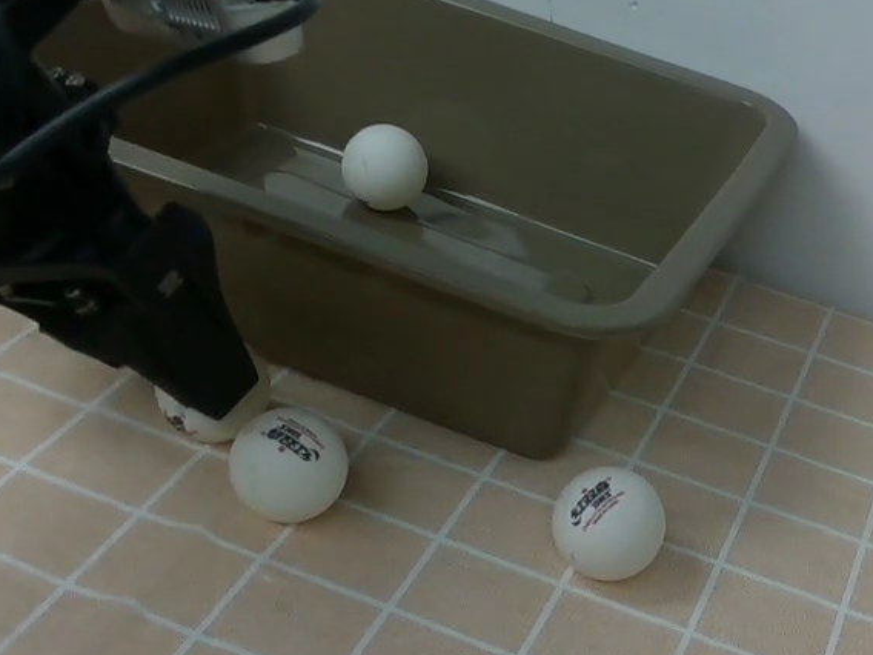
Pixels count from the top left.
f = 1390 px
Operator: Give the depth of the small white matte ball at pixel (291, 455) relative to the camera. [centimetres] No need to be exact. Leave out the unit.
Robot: 47
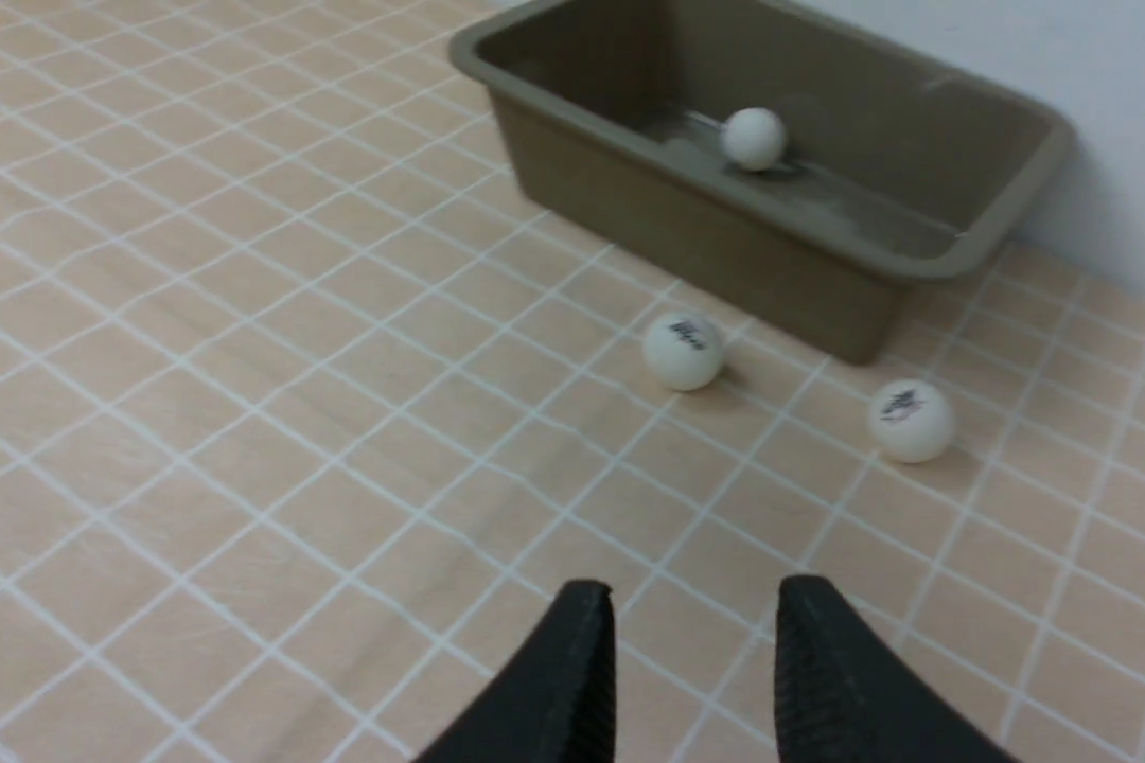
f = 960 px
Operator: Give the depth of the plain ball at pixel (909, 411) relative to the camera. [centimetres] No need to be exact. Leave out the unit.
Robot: 44
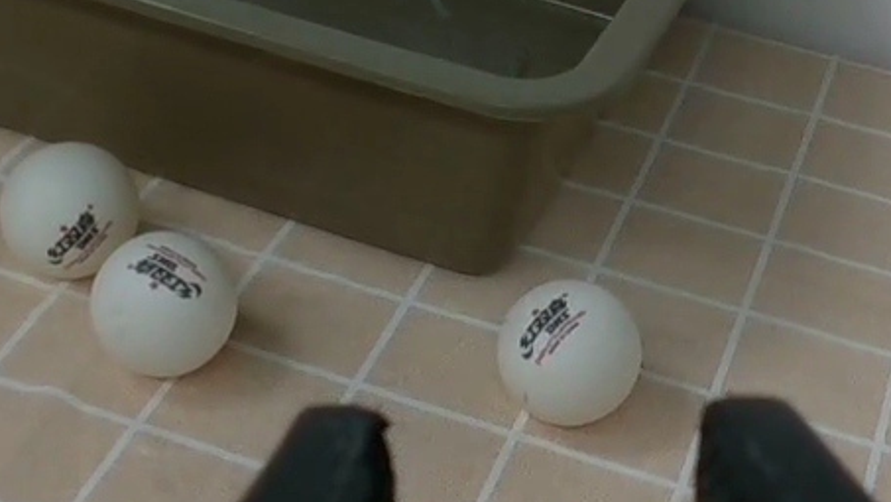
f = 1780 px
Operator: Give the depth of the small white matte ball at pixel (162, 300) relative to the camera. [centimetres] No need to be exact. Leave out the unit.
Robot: 48
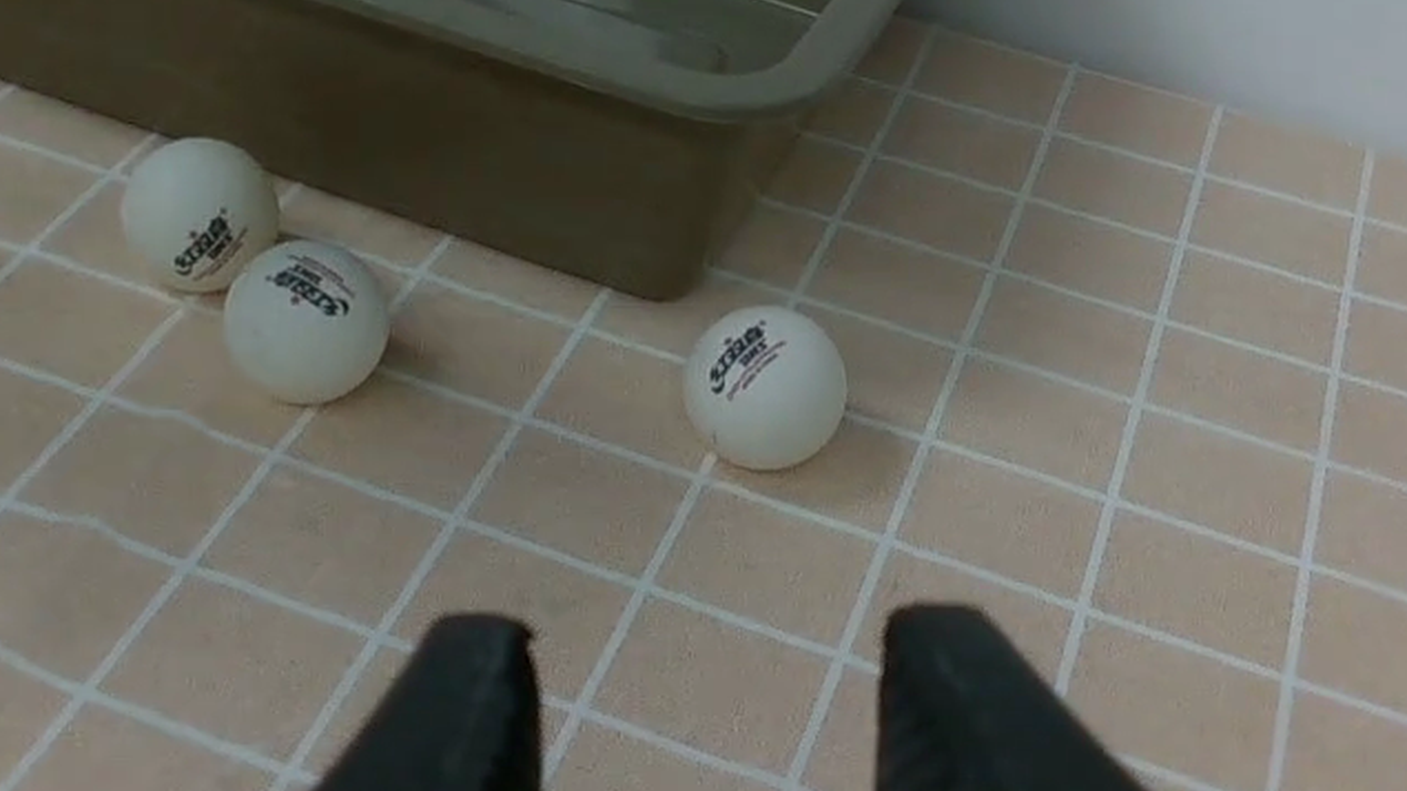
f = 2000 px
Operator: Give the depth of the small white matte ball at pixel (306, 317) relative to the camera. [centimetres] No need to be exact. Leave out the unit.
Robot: 48
